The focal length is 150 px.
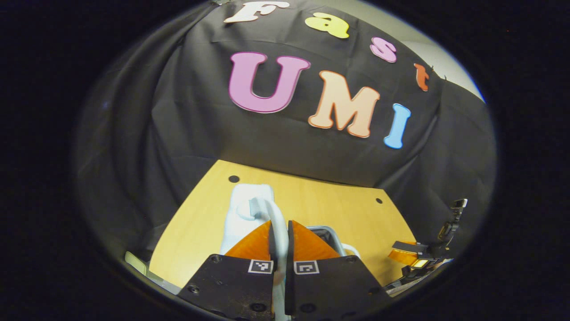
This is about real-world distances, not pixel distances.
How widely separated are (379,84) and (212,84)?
0.78m

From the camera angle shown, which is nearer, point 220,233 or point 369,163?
point 220,233

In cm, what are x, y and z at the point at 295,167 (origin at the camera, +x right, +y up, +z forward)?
(5.4, -2.2, 72.6)

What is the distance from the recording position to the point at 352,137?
63.1 centimetres

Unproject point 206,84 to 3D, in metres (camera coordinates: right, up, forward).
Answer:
(-0.344, 0.398, 0.465)

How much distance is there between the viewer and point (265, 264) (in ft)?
0.21

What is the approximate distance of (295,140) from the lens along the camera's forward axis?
2.108 feet

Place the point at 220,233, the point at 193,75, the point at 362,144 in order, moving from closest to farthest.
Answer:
the point at 220,233, the point at 193,75, the point at 362,144

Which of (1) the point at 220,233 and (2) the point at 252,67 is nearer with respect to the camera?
(1) the point at 220,233

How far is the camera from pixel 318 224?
1.668ft

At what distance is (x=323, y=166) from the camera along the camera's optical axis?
72.1 centimetres

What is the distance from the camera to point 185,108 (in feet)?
1.70

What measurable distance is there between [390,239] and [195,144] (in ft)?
3.70

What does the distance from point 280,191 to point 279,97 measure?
0.46 meters

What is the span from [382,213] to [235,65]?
1.10m

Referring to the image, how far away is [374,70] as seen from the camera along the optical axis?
1.425 feet

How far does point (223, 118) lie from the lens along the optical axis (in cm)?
57.3

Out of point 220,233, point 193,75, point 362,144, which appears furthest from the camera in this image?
point 362,144

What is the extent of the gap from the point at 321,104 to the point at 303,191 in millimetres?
459

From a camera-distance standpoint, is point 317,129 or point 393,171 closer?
point 317,129

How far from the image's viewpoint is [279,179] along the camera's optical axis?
2.341 feet

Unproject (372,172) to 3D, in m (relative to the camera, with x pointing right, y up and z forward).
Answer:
(0.541, -0.063, 0.752)

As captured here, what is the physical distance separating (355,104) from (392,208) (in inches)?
28.81
